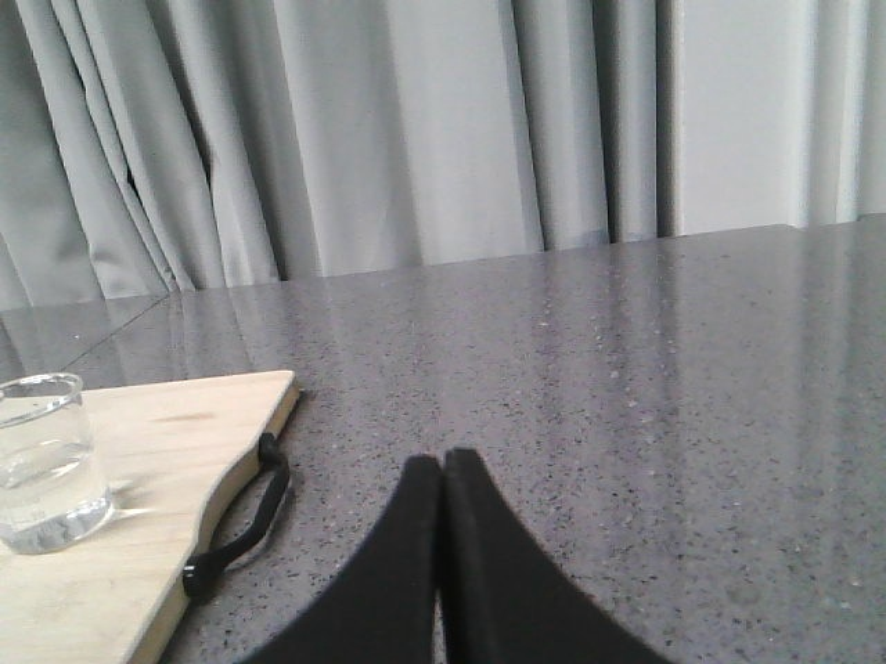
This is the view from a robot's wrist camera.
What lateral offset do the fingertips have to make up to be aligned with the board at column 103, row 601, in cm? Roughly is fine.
The left/right gap between the gripper fingers and the board at column 103, row 601 measures 12 cm left.
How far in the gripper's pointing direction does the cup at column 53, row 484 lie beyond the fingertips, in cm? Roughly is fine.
The approach depth from the fingertips to the cup at column 53, row 484 is about 14 cm.
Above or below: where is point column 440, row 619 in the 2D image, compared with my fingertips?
In the 2D image, point column 440, row 619 is below the fingertips.
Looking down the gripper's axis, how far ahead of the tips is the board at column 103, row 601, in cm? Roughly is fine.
The along-axis distance from the fingertips to the board at column 103, row 601 works out to 10 cm.
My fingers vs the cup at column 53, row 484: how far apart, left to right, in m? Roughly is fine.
Lining my fingers up with the cup at column 53, row 484 takes a sideways move of 0.16 m left.
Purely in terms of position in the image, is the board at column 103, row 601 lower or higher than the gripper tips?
In the image, the board at column 103, row 601 appears lower than the gripper tips.
